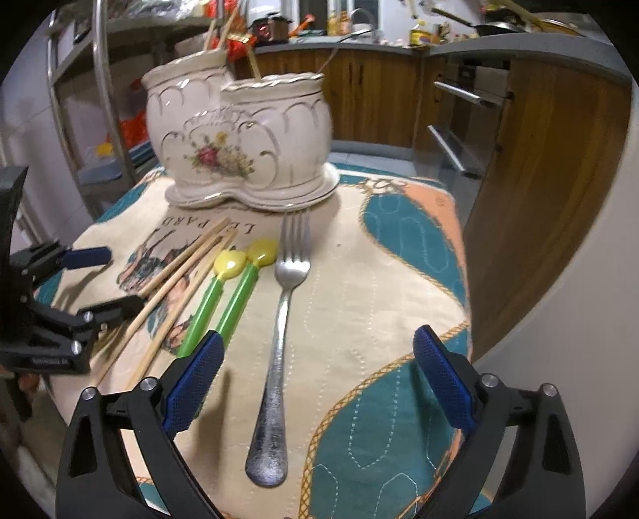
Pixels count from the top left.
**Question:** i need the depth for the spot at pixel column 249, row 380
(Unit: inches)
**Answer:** Roughly 4.6 in.

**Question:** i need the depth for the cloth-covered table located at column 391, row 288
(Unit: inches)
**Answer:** Roughly 6.2 in.

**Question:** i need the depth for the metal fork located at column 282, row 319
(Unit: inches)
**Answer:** Roughly 5.7 in.

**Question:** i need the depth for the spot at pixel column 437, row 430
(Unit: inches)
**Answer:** Roughly 3.7 in.

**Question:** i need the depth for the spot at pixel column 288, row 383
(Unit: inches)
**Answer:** Roughly 4.6 in.

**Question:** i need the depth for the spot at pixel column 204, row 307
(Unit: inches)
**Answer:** Roughly 5.8 in.

